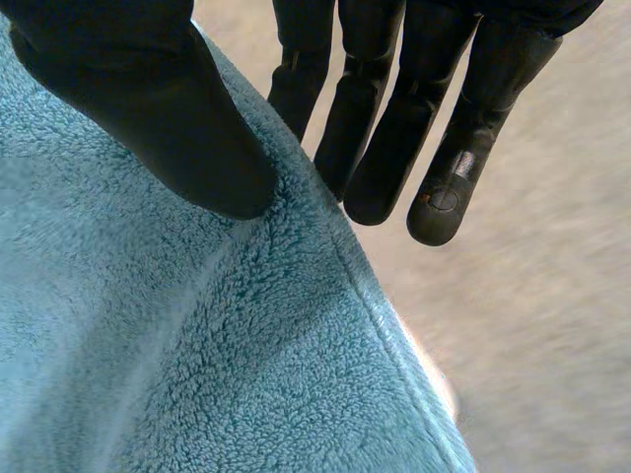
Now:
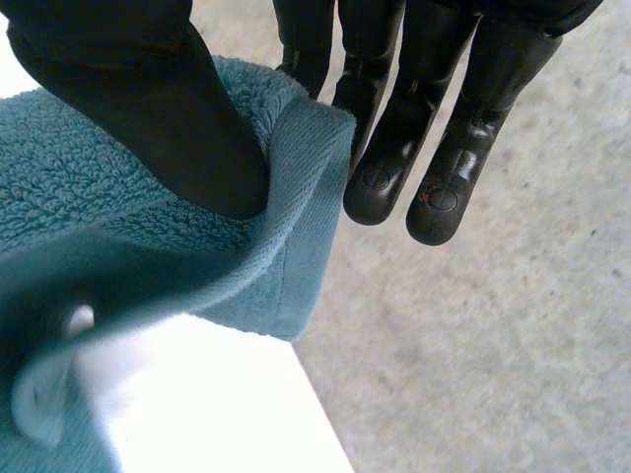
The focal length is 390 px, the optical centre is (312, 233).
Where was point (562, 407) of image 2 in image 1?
[577, 261]
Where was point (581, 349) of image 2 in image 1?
[585, 208]
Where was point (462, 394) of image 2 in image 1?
[491, 267]
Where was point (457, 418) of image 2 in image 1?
[490, 287]
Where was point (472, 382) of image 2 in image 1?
[497, 255]
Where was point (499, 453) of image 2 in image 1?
[530, 309]
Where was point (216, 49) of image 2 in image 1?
[245, 36]
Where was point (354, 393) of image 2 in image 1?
[404, 283]
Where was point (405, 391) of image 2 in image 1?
[444, 273]
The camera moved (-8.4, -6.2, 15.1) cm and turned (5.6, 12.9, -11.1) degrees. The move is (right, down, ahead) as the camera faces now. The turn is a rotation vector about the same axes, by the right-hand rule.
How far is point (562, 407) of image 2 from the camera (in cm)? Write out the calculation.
Match in image 1: (577, 261)
Lens distortion: small
Corrected for the turn = (577, 261) rotated by (-5.6, -12.9, 11.1) degrees = (455, 332)
Parallax in x = 455 - 562 = -107 px
Pixels from centre = 455 - 312 = 143 px
Depth = (focal length · move right - pixels from centre · move ahead) / parallax = (390 · (-8.4) - 143 · 15.1) / (-107) = (-3276 - 2159.3) / (-107) = -5435.3 / (-107) = 50.8 cm
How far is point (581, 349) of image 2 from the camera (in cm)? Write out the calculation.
Match in image 1: (585, 208)
Lens distortion: small
Corrected for the turn = (585, 208) rotated by (-5.6, -12.9, 11.1) degrees = (468, 286)
Parallax in x = 468 - 581 = -113 px
Pixels from centre = 468 - 312 = 156 px
Depth = (focal length · move right - pixels from centre · move ahead) / parallax = (390 · (-8.4) - 156 · 15.1) / (-113) = (-3276 - 2355.6) / (-113) = -5631.6 / (-113) = 49.8 cm
